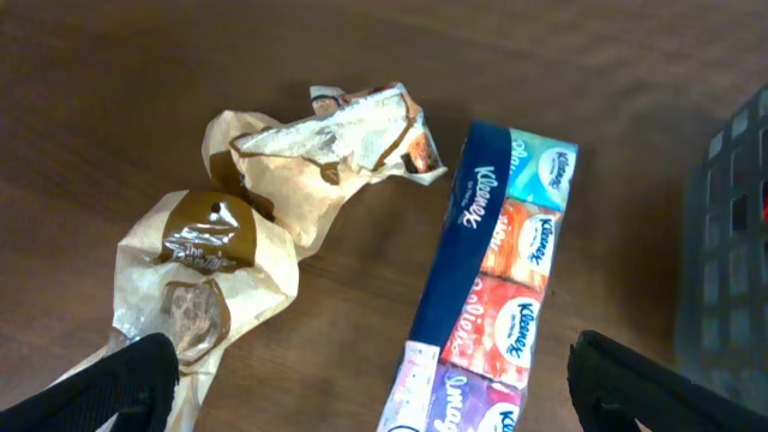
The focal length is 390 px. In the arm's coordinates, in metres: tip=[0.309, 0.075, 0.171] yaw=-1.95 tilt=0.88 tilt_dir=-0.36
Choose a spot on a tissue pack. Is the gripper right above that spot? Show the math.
Tissue pack: at (492, 288)
Going straight down, the gripper lands at: (387, 377)
Error right in the picture: about 0.059 m
Error up in the picture: about 0.045 m
Picture right, in the arm's axes = (cos(yaw), sin(yaw)) = (cos(-1.95), sin(-1.95)) = (-0.370, -0.929)
Picture up, in the arm's axes = (-sin(yaw), cos(yaw)) = (0.929, -0.370)
Move = error right * picture right + error up * picture up = 0.059 * (-0.370, -0.929) + 0.045 * (0.929, -0.370) = (0.020, -0.071) m
Goal = tip + move = (0.309, 0.075) + (0.020, -0.071) = (0.329, 0.004) m
Distance to move = sqrt(0.020^2 + (-0.071)^2) = 0.074 m
Lined up (within 0.02 m)? 0.074 >= 0.02, so no
